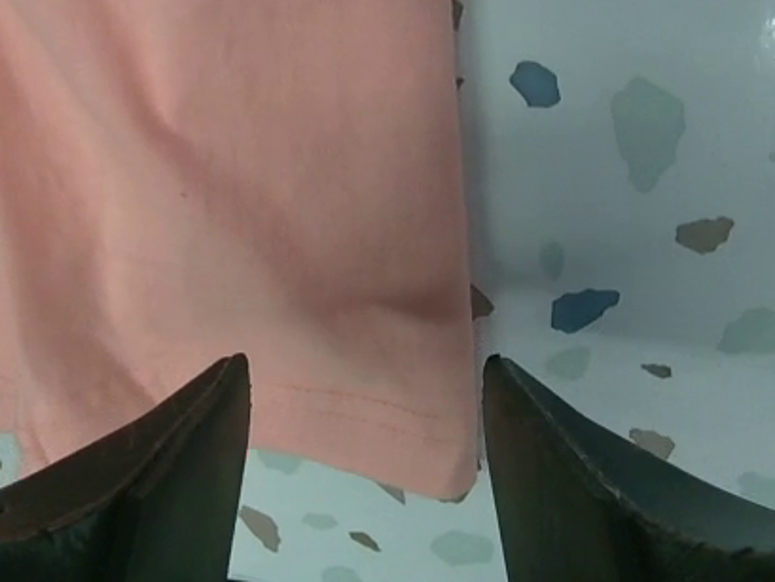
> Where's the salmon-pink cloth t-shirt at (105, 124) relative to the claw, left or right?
left
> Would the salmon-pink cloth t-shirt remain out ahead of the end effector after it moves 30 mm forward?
Yes.
